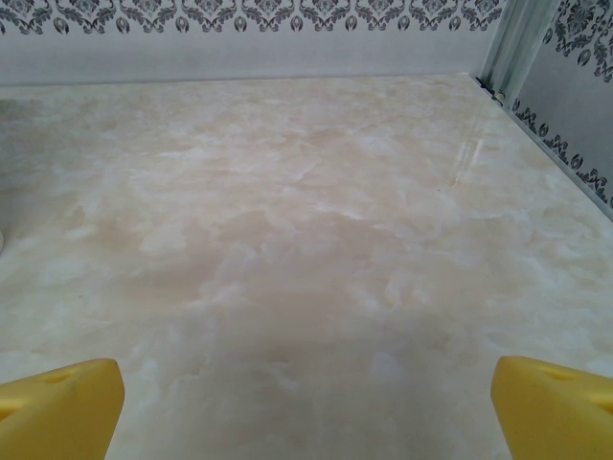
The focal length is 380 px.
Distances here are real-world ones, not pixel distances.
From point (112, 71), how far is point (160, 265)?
0.983ft

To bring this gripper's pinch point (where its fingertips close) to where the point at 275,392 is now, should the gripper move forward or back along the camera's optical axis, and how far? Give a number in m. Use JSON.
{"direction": "forward", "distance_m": 0.080}

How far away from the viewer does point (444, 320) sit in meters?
0.203

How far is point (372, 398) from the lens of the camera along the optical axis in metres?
0.173

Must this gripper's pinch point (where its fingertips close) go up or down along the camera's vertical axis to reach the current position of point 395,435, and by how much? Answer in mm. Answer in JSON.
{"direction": "down", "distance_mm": 52}

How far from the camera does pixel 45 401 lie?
7.0cm

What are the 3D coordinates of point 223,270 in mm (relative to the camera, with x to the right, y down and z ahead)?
(-49, 21, 221)

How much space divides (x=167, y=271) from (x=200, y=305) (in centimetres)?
3.3

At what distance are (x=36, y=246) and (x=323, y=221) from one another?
7.05 inches

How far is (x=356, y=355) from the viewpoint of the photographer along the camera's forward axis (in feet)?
0.615

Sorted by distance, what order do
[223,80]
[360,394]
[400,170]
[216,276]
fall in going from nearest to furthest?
[360,394] < [216,276] < [400,170] < [223,80]

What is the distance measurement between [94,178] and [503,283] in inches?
11.31

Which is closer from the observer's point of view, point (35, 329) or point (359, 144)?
point (35, 329)

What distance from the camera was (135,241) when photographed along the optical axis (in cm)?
23.5

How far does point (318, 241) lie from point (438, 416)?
118 millimetres

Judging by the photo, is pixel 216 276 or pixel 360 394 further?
pixel 216 276

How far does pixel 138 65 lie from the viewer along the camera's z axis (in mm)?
409

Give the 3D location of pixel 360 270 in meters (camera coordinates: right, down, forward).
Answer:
(0.032, 0.022, 0.225)

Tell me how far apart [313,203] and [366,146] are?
0.088 metres

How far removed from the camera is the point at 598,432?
0.206 feet

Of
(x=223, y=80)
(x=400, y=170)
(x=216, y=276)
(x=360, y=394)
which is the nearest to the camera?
(x=360, y=394)

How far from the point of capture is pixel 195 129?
0.328 m

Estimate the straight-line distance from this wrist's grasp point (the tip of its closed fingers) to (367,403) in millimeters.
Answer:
92

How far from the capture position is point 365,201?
0.269m

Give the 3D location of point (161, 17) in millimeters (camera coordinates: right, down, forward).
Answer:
(-148, -221, 381)

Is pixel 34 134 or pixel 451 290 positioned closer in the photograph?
pixel 451 290

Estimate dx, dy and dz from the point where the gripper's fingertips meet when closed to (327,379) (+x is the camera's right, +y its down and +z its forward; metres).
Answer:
(0.009, 0.034, 0.085)
